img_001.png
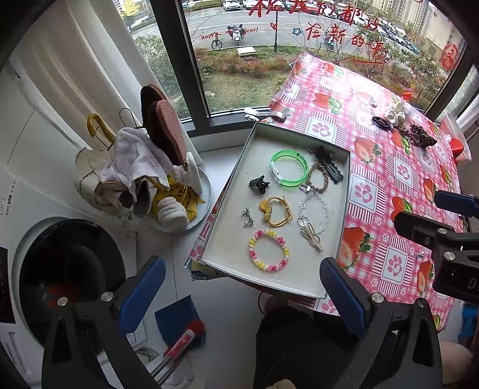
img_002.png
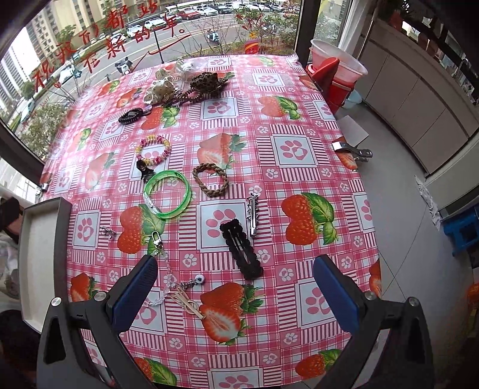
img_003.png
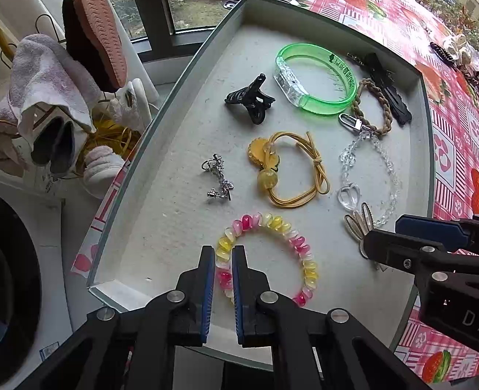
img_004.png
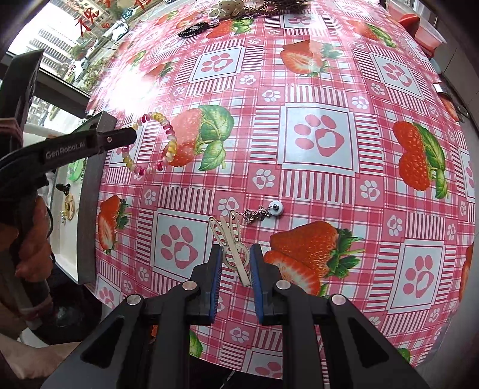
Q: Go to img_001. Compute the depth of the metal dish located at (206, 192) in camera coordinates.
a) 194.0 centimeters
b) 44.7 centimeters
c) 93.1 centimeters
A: c)
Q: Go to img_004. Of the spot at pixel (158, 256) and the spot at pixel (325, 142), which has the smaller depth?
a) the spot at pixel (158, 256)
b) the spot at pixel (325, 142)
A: b)
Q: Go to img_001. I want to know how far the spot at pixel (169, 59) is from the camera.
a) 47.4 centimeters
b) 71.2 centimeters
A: a)
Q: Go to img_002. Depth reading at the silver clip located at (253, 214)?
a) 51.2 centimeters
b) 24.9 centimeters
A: b)
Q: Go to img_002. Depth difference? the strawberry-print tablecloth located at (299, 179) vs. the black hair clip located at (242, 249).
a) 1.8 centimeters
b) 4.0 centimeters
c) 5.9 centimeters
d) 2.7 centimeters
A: b)
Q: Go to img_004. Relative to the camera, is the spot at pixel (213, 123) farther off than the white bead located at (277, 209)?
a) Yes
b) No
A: a)
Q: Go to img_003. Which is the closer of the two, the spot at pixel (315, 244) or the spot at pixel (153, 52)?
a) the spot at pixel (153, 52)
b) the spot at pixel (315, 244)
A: b)
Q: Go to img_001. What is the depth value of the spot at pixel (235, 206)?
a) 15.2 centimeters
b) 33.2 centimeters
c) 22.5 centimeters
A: b)
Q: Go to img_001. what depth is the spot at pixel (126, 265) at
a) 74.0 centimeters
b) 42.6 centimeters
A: a)
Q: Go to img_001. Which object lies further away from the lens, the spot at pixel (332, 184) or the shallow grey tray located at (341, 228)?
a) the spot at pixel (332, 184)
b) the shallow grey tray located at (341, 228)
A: a)
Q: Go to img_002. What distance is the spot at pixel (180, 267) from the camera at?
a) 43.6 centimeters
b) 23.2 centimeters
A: b)
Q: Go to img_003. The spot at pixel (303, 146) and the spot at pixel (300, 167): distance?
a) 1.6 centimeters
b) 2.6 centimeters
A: a)
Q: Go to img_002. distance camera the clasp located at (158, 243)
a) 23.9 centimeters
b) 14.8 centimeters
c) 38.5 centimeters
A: a)
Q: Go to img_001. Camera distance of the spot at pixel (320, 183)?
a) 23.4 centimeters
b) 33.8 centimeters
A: b)
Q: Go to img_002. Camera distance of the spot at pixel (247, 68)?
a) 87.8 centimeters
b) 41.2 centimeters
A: b)
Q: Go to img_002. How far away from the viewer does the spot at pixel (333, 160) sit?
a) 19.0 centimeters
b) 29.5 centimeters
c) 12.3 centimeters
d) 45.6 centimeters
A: b)
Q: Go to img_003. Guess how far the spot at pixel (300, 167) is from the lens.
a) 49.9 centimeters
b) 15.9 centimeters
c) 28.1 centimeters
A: b)
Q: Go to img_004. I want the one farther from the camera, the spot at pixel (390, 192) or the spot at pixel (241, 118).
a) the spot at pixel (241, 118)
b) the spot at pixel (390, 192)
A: a)
